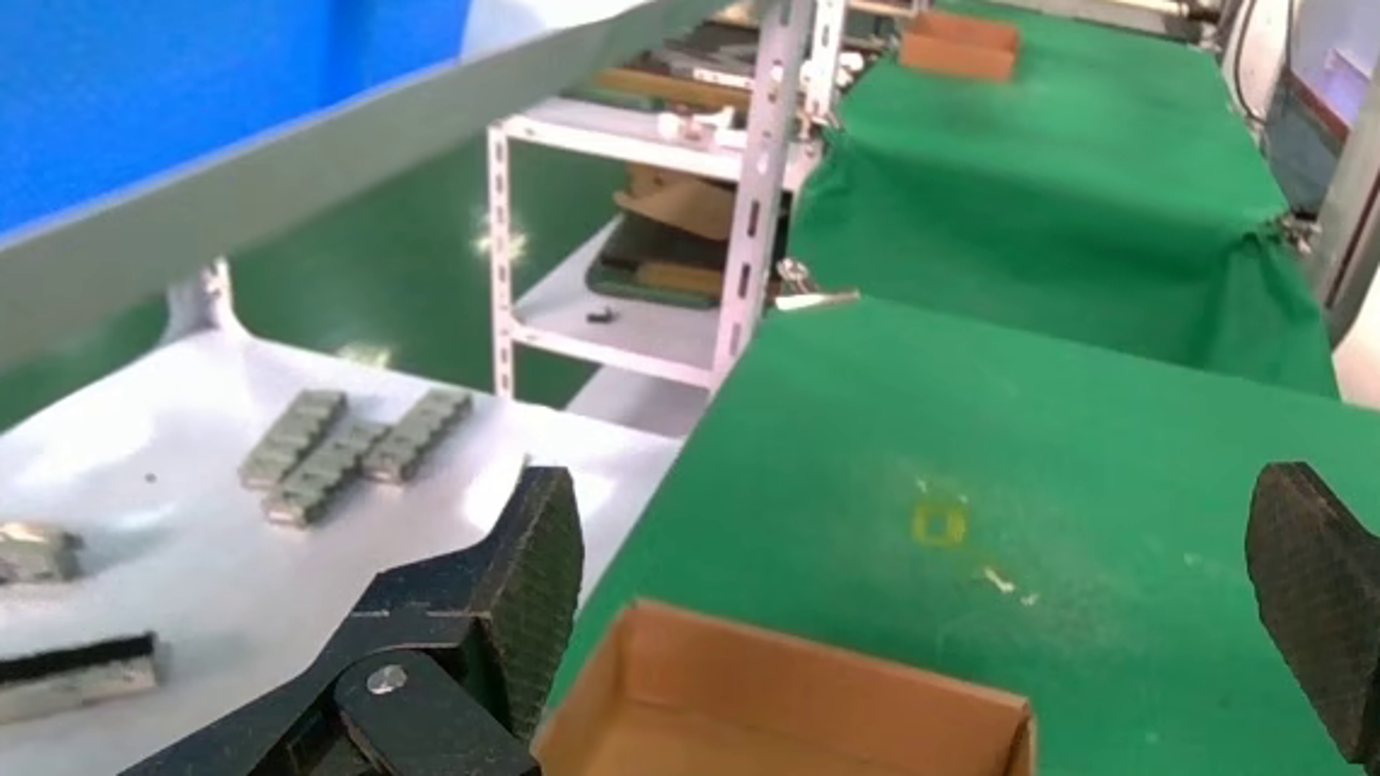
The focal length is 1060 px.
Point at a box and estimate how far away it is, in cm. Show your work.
Pixel: (967, 47)
Opposite edges: (902, 36), (1017, 55)
Apparent span = sqrt((1017 - 902)^2 + (55 - 36)^2) = 117 px
Actual span: about 17.5 cm
Distance from the camera = focal length * actual span / apparent span = 1060 * 17.5 / 117 = 158.5 cm
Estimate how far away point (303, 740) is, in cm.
10.2
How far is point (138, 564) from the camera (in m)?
0.65
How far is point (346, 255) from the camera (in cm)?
224.1
